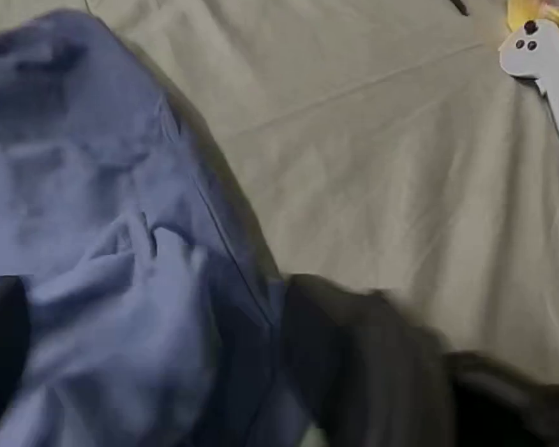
[request] is the surface at <23, 70> further away than 40 cm from cam
[reply] nope
[request] Compare the surface at <155, 208> with the surface at <411, 83>: which one is closer to the camera?
[reply] surface at <155, 208>
[request] Which is farther out, the surface at <95, 106> or the surface at <36, 402>?
[reply] surface at <95, 106>
[request] What depth does the camera see the surface at <272, 226> at, in centimeters?
[reply] 17.9
[request] How far back from the lens is the surface at <3, 206>, in centimeters?
[reply] 15.3
